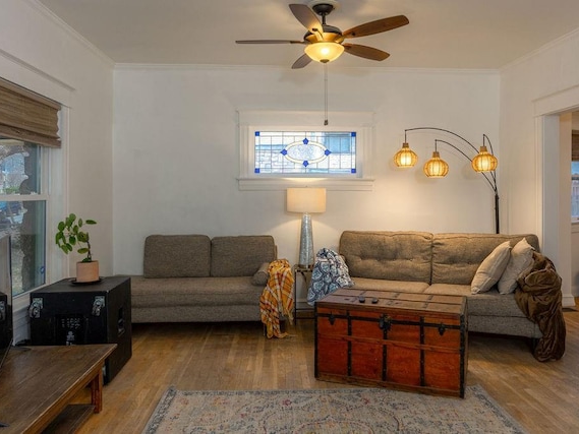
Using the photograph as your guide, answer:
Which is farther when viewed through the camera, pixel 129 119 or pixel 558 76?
pixel 129 119

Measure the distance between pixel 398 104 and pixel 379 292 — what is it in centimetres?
246

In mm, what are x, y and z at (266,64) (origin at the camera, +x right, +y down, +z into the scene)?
(-252, -1643, 4672)

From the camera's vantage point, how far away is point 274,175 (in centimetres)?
479

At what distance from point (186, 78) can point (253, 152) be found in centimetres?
108

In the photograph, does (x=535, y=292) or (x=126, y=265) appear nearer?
(x=535, y=292)

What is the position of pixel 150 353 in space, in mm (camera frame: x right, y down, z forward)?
(-1142, 1118, 3570)

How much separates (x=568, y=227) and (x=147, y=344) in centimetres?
482

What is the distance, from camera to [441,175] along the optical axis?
4.48 meters

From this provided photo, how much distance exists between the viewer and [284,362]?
10.9 feet

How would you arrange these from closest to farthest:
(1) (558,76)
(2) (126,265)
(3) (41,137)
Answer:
(3) (41,137) → (1) (558,76) → (2) (126,265)

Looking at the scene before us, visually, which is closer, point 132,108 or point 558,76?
point 558,76

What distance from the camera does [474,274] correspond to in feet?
13.1

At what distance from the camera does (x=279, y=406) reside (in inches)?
103

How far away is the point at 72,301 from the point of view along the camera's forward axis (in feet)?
9.62

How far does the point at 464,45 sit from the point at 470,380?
117 inches

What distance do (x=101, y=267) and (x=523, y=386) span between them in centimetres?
380

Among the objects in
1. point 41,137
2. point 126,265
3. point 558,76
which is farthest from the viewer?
point 126,265

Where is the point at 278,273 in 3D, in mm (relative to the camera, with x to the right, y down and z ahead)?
(-100, 509, 3877)

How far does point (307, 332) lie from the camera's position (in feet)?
13.3

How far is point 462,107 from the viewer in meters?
4.88

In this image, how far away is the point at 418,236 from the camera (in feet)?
14.3

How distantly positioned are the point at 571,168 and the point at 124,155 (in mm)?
5337
